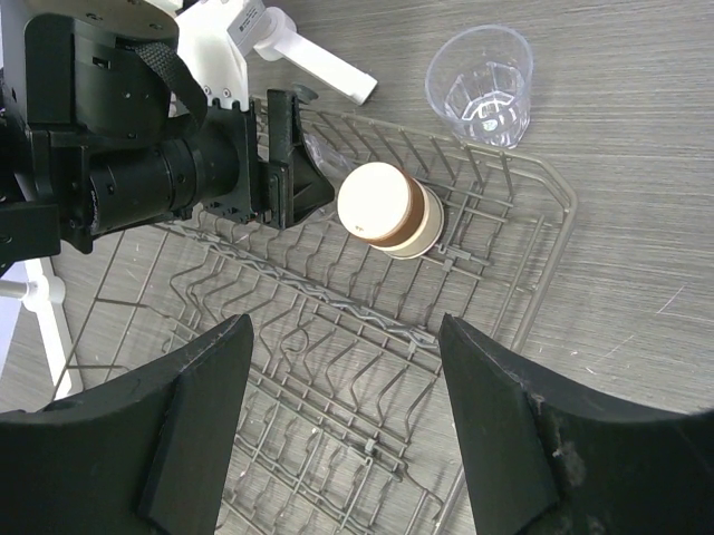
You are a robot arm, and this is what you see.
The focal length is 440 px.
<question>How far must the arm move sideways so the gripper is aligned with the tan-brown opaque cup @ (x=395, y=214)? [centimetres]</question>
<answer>Right: 3.7 centimetres.</answer>
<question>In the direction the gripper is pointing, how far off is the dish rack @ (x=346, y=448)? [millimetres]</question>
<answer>62 millimetres.</answer>
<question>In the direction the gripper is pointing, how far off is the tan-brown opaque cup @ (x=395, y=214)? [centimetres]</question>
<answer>17.8 centimetres.</answer>
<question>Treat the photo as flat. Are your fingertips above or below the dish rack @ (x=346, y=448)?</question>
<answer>Above.</answer>
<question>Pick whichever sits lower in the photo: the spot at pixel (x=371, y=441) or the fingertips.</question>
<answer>The spot at pixel (x=371, y=441).</answer>
